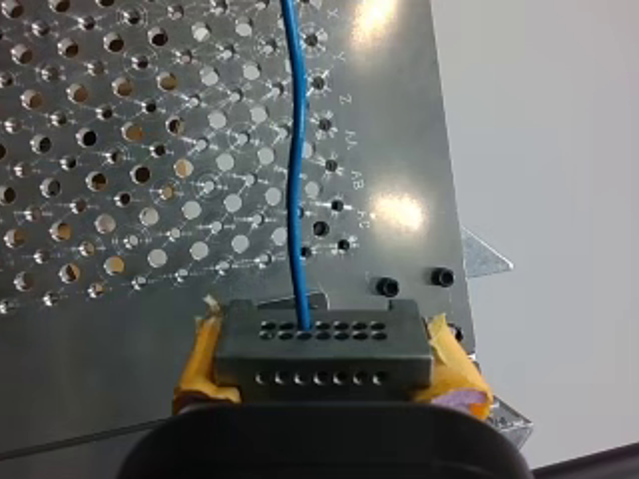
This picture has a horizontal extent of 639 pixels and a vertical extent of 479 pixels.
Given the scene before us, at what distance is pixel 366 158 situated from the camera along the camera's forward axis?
30.0 centimetres

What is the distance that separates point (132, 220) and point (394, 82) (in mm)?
144

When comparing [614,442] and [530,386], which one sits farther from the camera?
[614,442]

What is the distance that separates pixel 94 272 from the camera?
0.281 metres

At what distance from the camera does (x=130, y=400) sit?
0.287 meters

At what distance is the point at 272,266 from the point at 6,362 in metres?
0.131

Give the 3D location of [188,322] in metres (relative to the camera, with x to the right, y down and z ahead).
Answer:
(-0.064, 0.040, 0.290)

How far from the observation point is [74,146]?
27.6cm

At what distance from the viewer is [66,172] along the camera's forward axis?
276 millimetres

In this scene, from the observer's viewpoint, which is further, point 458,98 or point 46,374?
point 458,98

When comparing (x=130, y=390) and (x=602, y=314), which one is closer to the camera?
(x=130, y=390)

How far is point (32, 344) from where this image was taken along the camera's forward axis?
0.913 ft

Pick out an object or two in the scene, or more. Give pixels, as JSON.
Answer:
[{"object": "cable", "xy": [296, 150]}]

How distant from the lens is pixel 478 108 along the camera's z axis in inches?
12.73

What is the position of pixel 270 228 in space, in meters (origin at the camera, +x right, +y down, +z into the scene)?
(-0.024, -0.005, 0.294)

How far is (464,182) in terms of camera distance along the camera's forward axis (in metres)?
0.327

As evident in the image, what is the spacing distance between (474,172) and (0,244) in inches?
9.36

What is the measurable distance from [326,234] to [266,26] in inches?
4.04
